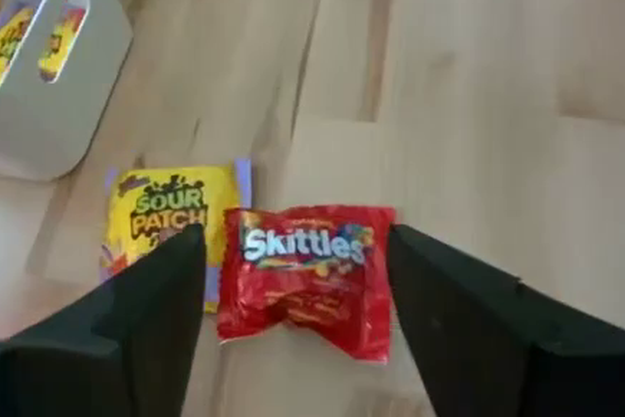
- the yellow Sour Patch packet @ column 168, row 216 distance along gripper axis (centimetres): 11.0
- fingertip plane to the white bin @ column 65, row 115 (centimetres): 14.4
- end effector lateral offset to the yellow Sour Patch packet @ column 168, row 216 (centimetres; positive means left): 5.3
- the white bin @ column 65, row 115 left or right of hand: left
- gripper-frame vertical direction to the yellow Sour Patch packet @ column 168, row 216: down
